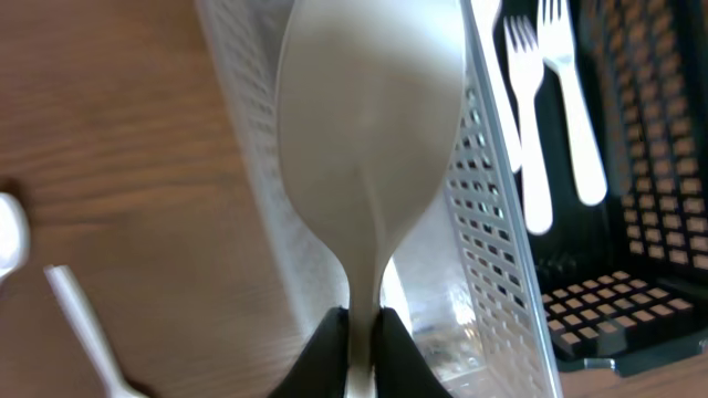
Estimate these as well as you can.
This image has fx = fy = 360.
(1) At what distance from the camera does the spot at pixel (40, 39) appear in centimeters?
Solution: 24.6
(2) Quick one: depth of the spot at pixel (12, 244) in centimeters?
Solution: 25.0
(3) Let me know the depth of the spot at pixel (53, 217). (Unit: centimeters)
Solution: 25.9
